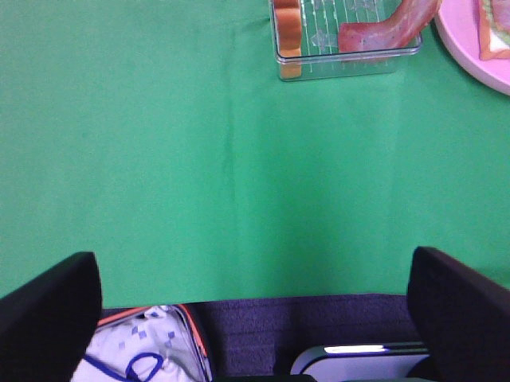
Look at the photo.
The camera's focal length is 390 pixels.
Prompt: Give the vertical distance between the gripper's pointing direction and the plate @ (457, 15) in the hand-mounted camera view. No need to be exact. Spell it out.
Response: Up: eighty millimetres

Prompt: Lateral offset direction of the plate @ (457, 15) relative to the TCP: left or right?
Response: Right

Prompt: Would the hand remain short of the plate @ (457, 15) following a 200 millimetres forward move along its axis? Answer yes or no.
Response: Yes

